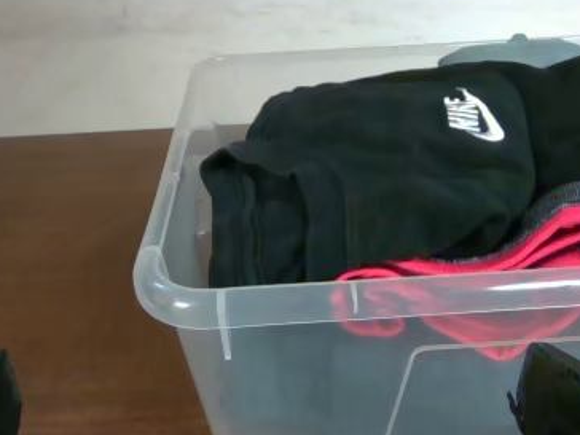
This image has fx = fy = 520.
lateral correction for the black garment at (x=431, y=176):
right
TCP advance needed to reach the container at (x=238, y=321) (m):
0.057
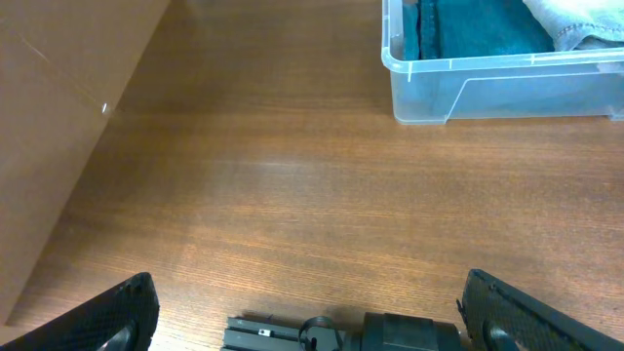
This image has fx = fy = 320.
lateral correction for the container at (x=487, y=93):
right
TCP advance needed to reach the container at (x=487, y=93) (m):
0.308
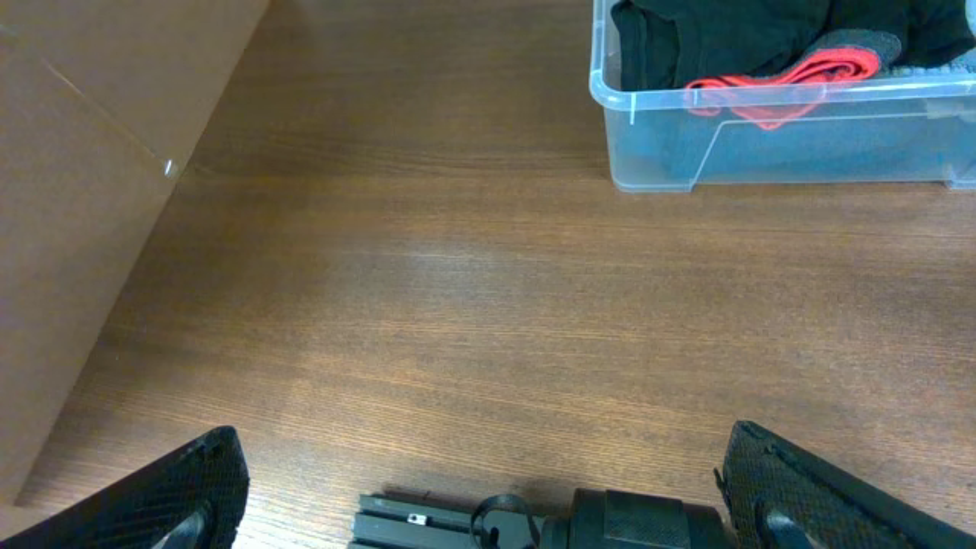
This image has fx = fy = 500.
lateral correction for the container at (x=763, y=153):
right
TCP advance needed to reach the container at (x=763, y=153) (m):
0.339
